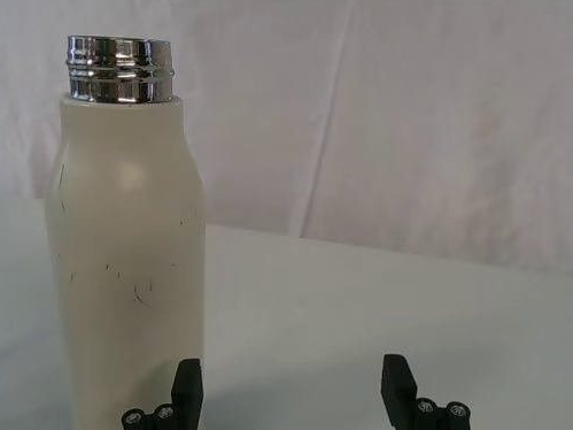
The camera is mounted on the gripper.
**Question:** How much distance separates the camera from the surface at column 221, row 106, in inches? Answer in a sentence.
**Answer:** Relative to the camera, the surface at column 221, row 106 sits at a depth of 23.2 inches.

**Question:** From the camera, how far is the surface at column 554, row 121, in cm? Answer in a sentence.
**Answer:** The estimated depth of the surface at column 554, row 121 from the camera is 52.6 centimetres.

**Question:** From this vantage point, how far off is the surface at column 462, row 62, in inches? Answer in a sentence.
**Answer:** The range from the camera to the surface at column 462, row 62 is 20.5 inches.

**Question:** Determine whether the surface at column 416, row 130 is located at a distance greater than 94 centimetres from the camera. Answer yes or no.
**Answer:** no

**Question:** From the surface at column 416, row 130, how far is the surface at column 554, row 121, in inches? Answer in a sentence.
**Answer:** The surface at column 554, row 121 lies at a distance from the surface at column 416, row 130 of about 6.0 inches.

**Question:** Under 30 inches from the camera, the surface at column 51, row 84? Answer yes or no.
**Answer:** yes

